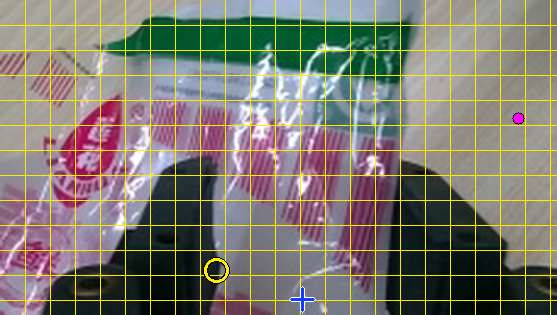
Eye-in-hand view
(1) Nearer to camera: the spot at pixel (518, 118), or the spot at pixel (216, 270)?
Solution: Depth-wise, of the spot at pixel (518, 118) and the spot at pixel (216, 270), the nearer is the spot at pixel (216, 270).
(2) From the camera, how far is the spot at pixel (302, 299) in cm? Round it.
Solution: The distance from the camera to the spot at pixel (302, 299) is 10 cm.
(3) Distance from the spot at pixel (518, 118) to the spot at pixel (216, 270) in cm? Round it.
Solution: distance from the spot at pixel (216, 270) to the spot at pixel (518, 118) is roughly 11 cm
